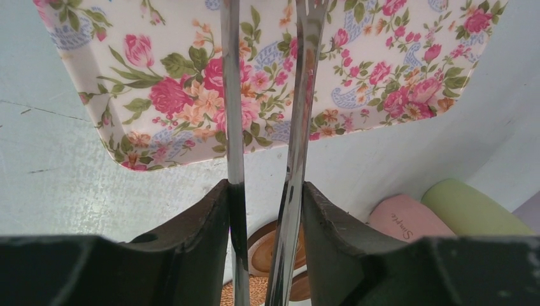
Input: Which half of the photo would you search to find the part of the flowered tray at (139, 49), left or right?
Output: Left
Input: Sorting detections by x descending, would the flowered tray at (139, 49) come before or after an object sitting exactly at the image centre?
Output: After
